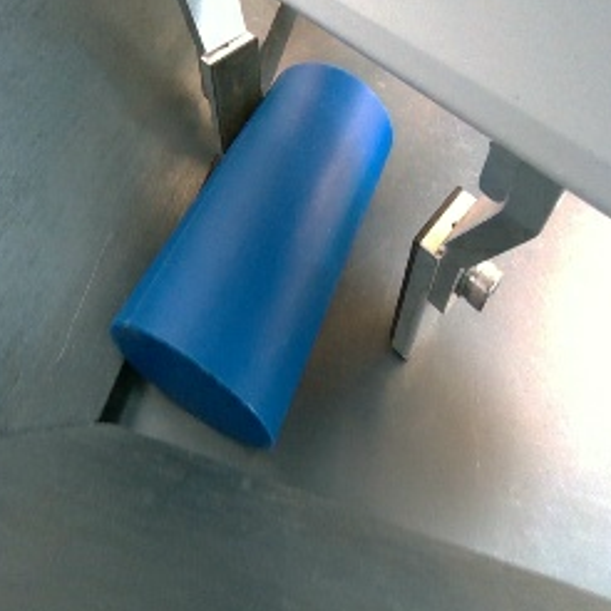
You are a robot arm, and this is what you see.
- Quick one: depth of pixel (x=545, y=465)?
[1] 18.5 centimeters
[2] 6.8 centimeters
[3] 11.2 centimeters
- 3
- What distance separates pixel (x=135, y=259) from the camera?
[1] 12.8 centimeters
[2] 6.1 centimeters
[3] 26.8 centimeters
- 1
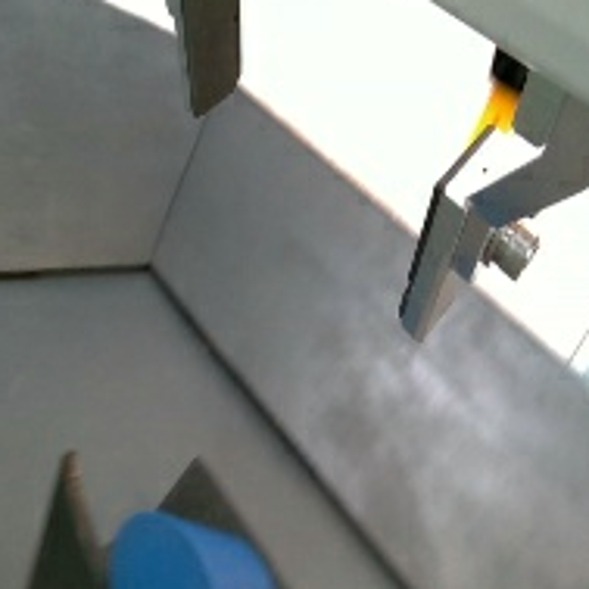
- Quick one: depth of pixel (x=272, y=512)?
[1] 35.9 centimeters
[2] 11.0 centimeters
[3] 6.1 centimeters
[4] 19.8 centimeters
- 1
- What distance separates pixel (x=213, y=35) from the camera?
[1] 7.5 centimeters
[2] 53.7 centimeters
[3] 27.8 centimeters
[4] 14.4 centimeters
- 4
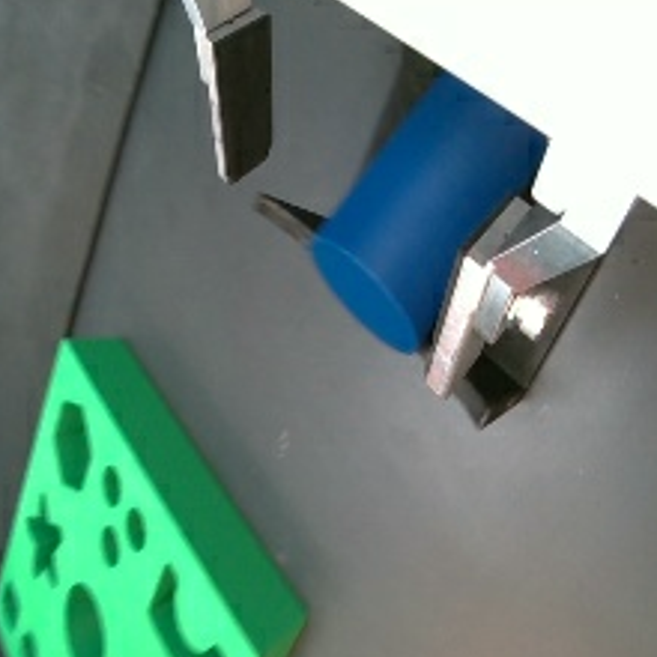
- Quick one: depth of pixel (x=13, y=306)?
[1] 39.8 centimeters
[2] 69.9 centimeters
- 1
- What distance separates pixel (x=461, y=634) from the camera?
[1] 45.9 centimeters
[2] 89.2 centimeters
[3] 23.6 centimeters
- 3
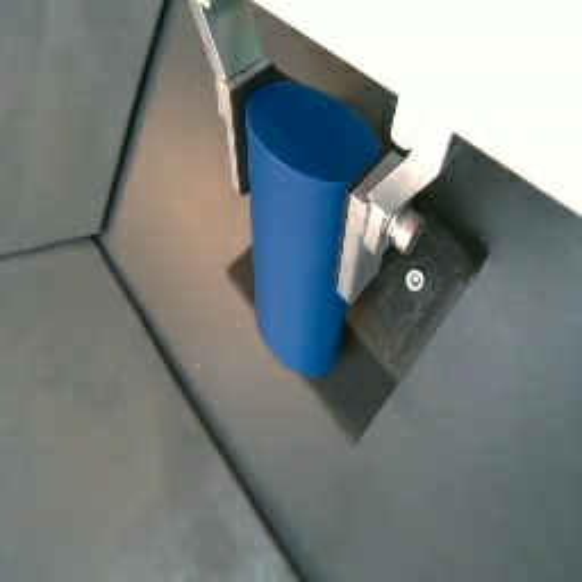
- Quick one: depth of pixel (x=107, y=278)?
[1] 36.8 centimeters
[2] 20.7 centimeters
[3] 6.5 centimeters
[4] 11.6 centimeters
- 1
- What distance separates pixel (x=180, y=87) from the camera?
[1] 85.9 centimeters
[2] 17.7 centimeters
[3] 50.7 centimeters
[4] 30.0 centimeters
- 4
